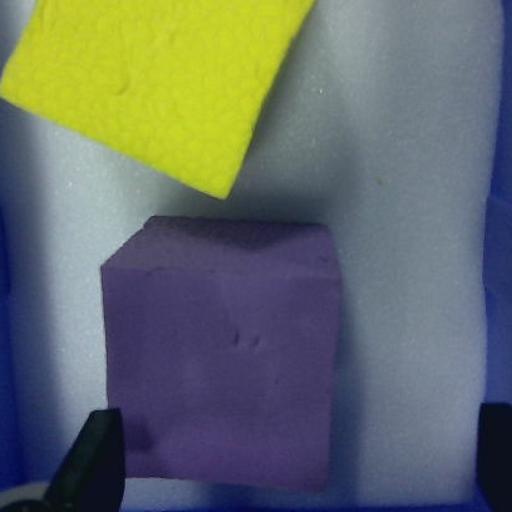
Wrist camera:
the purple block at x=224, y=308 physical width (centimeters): 6
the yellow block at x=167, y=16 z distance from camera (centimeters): 14
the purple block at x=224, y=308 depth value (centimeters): 15
